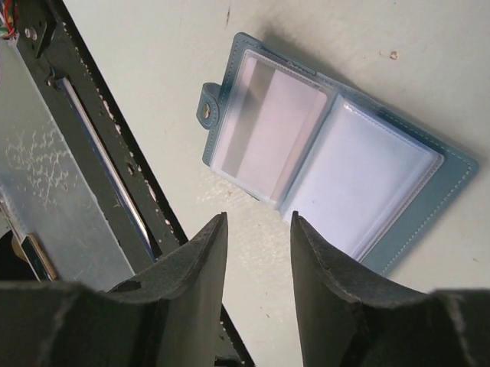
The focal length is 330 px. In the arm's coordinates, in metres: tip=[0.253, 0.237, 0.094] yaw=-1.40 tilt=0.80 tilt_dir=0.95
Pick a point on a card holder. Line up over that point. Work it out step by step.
Card holder: at (332, 164)
Going straight down, the gripper lands at: (326, 178)
Offset right in the image ≈ 0.004 m
Offset up in the image ≈ 0.010 m
Image right, in the arm's axes = (cos(yaw), sin(yaw)) = (cos(-1.40), sin(-1.40)) = (0.170, -0.985)
Image up, in the arm's axes = (-sin(yaw), cos(yaw)) = (0.985, 0.170)
Move = offset right × image right + offset up × image up = 0.004 × (0.170, -0.985) + 0.010 × (0.985, 0.170) = (0.011, -0.002) m
New position = tip + move = (0.253, 0.237) + (0.011, -0.002) = (0.264, 0.235) m
Distance to move = √(0.011² + (-0.002)²) = 0.011 m
Already lined up (within 0.02 m)? 0.011 < 0.02, so yes
